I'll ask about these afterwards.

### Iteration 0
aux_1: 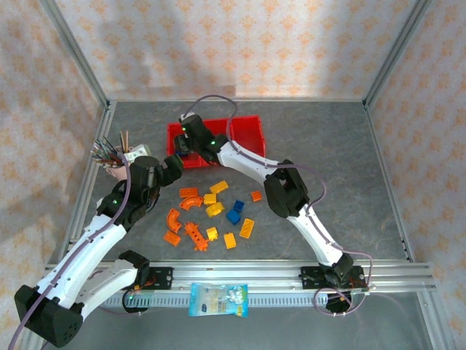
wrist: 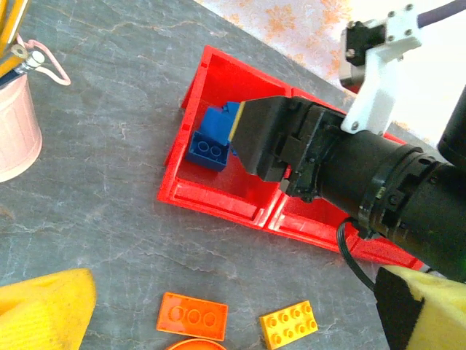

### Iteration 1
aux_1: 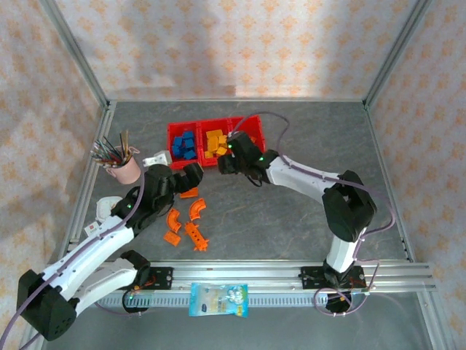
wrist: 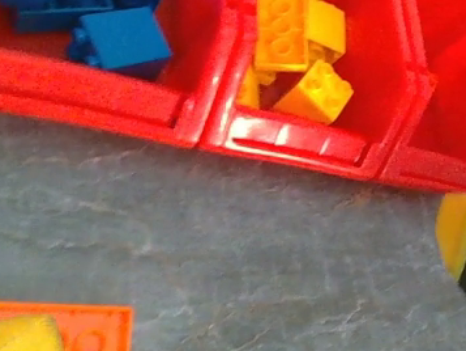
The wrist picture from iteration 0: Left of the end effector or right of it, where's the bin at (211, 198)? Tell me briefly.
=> Hmm, left.
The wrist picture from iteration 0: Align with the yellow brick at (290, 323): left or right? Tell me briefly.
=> My answer: right.
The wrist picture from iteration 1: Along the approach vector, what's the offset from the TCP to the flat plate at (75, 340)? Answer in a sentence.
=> The flat plate at (75, 340) is 9 cm ahead.
